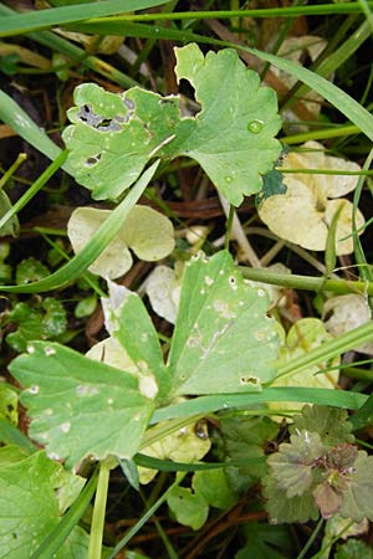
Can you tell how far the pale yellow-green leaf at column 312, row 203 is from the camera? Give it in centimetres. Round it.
~24 centimetres
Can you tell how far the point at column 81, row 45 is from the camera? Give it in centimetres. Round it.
~25 centimetres
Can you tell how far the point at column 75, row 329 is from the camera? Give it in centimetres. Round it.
~25 centimetres
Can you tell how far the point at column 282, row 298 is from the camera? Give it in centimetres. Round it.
~25 centimetres
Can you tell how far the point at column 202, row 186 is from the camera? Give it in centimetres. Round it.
~26 centimetres
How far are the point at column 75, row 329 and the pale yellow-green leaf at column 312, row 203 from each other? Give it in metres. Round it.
~0.06 metres
